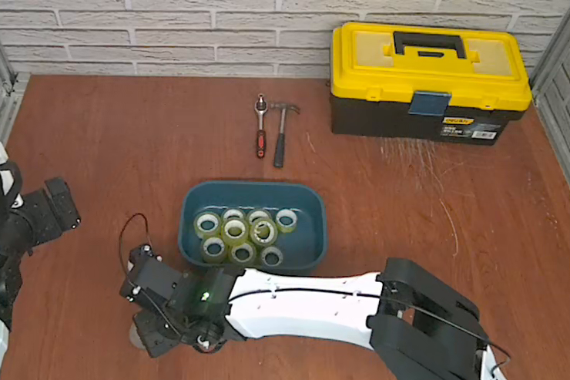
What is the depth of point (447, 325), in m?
0.539
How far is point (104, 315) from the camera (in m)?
0.901
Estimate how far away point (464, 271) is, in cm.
95.8
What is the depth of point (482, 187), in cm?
105.9
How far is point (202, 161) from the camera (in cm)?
109.4
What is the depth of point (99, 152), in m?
1.107
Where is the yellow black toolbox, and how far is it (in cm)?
(461, 85), 100.4 cm
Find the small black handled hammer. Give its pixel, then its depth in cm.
(285, 107), 117.3 cm
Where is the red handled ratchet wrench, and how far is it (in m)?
(261, 103), 1.167 m
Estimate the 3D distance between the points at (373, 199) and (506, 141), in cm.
31.1
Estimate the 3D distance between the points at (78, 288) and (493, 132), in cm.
81.6
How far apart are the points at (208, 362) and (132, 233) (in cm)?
26.7
